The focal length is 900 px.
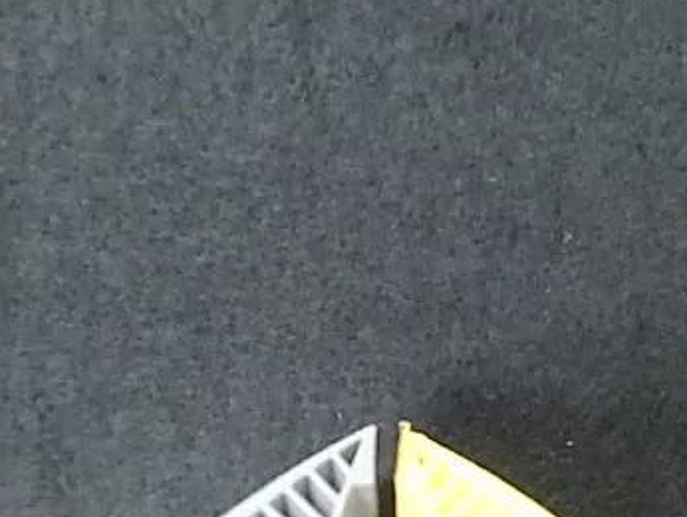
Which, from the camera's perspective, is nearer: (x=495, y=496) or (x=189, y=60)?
(x=495, y=496)

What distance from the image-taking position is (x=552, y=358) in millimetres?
134

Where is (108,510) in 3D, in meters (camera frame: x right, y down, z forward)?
(-0.038, 0.041, 0.150)

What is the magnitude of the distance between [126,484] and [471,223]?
70mm

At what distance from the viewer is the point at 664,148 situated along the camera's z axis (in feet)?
0.443

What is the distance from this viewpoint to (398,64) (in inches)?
5.73

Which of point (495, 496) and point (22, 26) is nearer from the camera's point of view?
point (495, 496)

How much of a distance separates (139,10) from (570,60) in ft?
0.233

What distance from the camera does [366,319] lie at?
14.1cm

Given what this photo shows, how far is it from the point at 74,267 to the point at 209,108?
0.034 meters

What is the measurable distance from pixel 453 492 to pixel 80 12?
0.332ft

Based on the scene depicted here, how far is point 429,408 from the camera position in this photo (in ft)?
0.451

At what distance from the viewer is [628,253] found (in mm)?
135

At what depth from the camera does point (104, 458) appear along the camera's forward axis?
15.1cm

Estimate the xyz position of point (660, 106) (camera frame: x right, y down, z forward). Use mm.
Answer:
(48, -23, 136)

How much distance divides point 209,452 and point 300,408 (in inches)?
0.68

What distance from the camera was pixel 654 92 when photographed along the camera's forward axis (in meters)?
0.134

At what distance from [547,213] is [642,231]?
0.015 m

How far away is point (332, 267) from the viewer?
14.3 cm

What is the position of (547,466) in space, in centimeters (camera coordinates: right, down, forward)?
(3.1, 3.2, 13.4)
